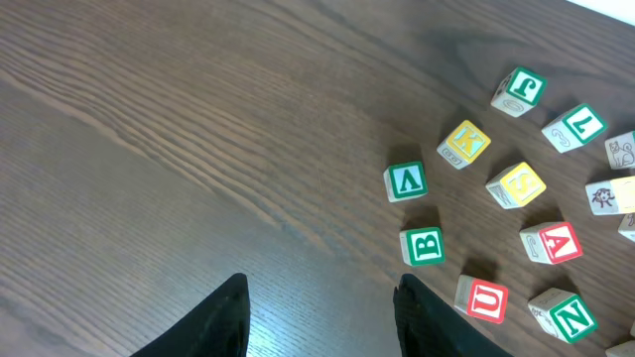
the cube near 466,143 distance (gripper tips) (metres) = 0.24
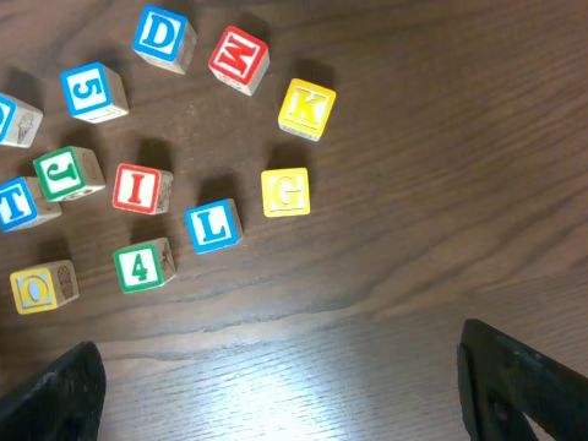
the yellow block near 284,183 distance (gripper tips) (metres) = 0.18
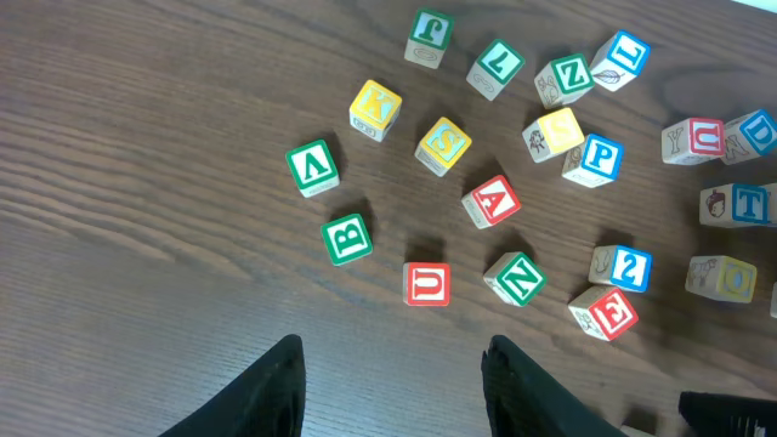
the cube near 376,103 distance (gripper tips) (metres) = 0.23
